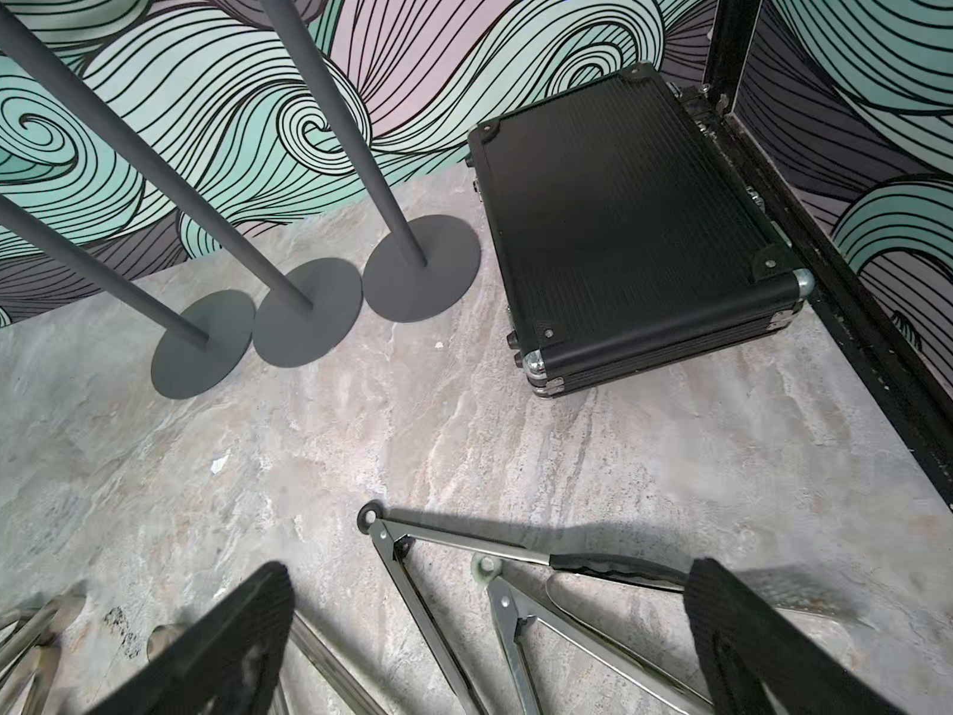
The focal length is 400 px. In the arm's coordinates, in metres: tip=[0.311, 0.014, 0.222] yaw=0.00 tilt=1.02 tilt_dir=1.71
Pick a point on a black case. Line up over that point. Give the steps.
Black case: pixel (650, 271)
Going straight down, the gripper lands at: (554, 603)
Offset right in the picture ≈ 0.098 m
Offset up in the picture ≈ 0.209 m
Picture right, in the arm's axes = (cos(yaw), sin(yaw)) = (cos(0.00), sin(0.00)) = (1.000, 0.000)
Picture up, in the arm's axes = (-sin(yaw), cos(yaw)) = (0.000, 1.000)
Move = offset right * picture right + offset up * picture up = 0.098 * (1.000, 0.000) + 0.209 * (0.000, 1.000) = (0.098, 0.209) m
New position = tip + move = (0.311, 0.014) + (0.098, 0.209) = (0.409, 0.223) m
Length of the move = sqrt(0.098^2 + 0.209^2) = 0.231 m
Already lined up (within 0.02 m)? 0.231 >= 0.02, so no
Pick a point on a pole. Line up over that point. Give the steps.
Pole: pixel (7, 38)
Going straight down, the gripper lands at: (554, 603)
Offset right in the picture ≈ -0.264 m
Offset up in the picture ≈ 0.254 m
Picture right, in the arm's axes = (cos(yaw), sin(yaw)) = (cos(0.00), sin(0.00)) = (1.000, 0.000)
Picture up, in the arm's axes = (-sin(yaw), cos(yaw)) = (0.000, 1.000)
Move = offset right * picture right + offset up * picture up = -0.264 * (1.000, 0.000) + 0.254 * (0.000, 1.000) = (-0.264, 0.254) m
New position = tip + move = (0.311, 0.014) + (-0.264, 0.254) = (0.047, 0.268) m
Length of the move = sqrt((-0.264)^2 + 0.254^2) = 0.366 m
Already lined up (within 0.02 m)? 0.366 >= 0.02, so no
